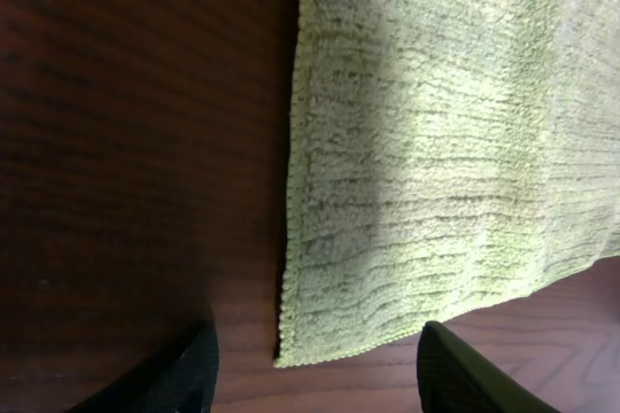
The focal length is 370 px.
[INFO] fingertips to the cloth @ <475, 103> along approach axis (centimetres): 6.8
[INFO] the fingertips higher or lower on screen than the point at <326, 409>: higher
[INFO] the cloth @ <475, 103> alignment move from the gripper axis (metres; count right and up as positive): (+0.060, +0.046)
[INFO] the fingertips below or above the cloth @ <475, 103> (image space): below
